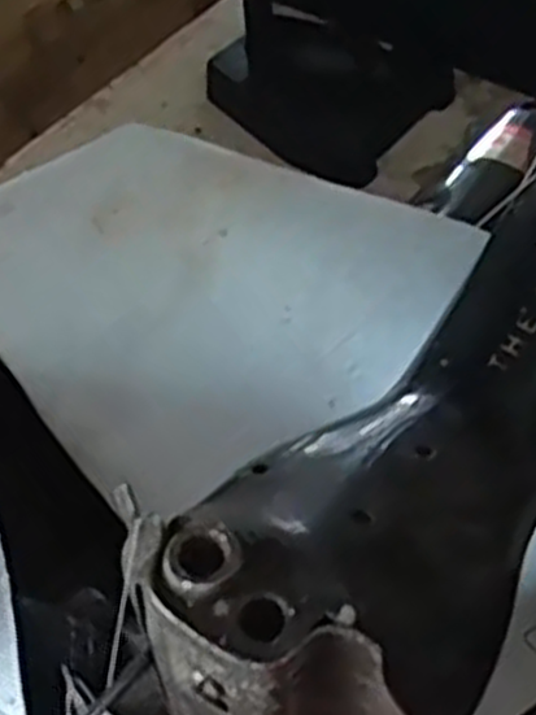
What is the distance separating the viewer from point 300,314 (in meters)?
0.34

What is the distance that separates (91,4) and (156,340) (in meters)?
0.45

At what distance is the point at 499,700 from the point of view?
268mm

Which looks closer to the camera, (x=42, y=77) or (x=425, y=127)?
(x=425, y=127)

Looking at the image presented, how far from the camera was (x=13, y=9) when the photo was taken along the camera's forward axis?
2.218 feet

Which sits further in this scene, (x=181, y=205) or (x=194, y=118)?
(x=194, y=118)

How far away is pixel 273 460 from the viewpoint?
21.3cm

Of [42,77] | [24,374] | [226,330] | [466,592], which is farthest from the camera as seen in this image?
[42,77]

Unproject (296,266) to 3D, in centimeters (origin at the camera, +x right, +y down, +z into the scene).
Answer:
(1.0, -3.2, 34.7)

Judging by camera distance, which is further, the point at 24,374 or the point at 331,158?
the point at 331,158

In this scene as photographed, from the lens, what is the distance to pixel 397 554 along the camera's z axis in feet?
0.64

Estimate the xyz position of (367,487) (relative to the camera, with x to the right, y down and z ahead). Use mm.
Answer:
(20, 26, 205)

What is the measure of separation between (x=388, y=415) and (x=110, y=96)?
41.5 centimetres

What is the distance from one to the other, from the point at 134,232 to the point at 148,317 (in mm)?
33

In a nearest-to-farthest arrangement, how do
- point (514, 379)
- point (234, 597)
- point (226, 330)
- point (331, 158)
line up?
point (234, 597)
point (514, 379)
point (226, 330)
point (331, 158)

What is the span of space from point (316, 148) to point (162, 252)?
190 millimetres

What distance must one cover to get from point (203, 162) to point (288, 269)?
0.06 metres

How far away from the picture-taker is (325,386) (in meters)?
0.34

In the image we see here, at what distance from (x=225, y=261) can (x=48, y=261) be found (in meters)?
0.08

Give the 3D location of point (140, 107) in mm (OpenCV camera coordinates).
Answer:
(-74, -145, 576)

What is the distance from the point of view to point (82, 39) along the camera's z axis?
737 mm

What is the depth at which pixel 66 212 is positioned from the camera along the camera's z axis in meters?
0.39

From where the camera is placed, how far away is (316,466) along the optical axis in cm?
21.1
